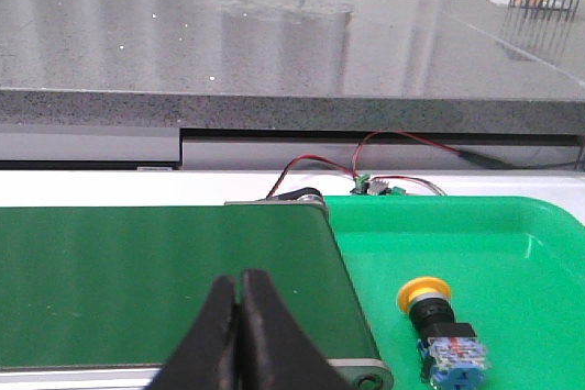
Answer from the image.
For alignment with the green tray at (x=511, y=256), what lateral step should the arm take? (in centimetres) A rough figure will do.

For the green tray at (x=511, y=256): 22 centimeters right.

